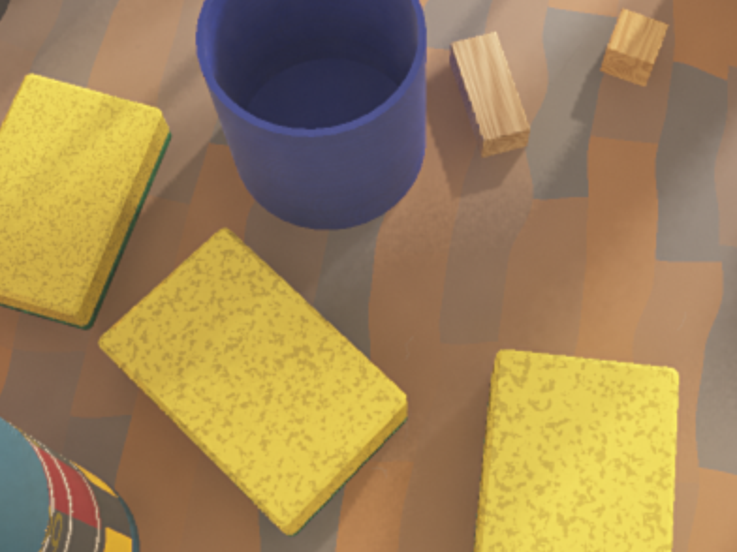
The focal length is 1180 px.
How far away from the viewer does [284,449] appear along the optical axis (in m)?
0.46

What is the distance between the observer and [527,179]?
52.7cm

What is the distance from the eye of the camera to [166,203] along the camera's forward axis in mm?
531

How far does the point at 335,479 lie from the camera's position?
1.512 ft

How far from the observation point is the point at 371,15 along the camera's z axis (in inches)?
19.64

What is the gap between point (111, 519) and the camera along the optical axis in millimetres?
444

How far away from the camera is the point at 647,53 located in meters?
0.52
